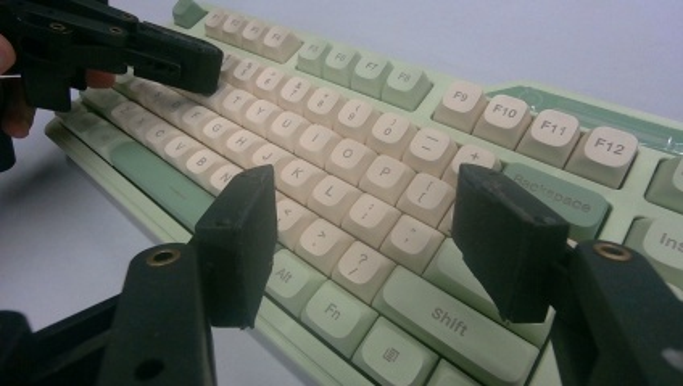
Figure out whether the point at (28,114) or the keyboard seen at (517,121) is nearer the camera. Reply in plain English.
The keyboard seen at (517,121) is in front.

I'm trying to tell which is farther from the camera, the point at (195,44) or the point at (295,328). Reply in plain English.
The more distant is the point at (195,44).

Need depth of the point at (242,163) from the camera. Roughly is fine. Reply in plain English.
167 millimeters, roughly.

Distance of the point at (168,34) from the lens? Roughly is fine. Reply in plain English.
Roughly 173 millimeters.

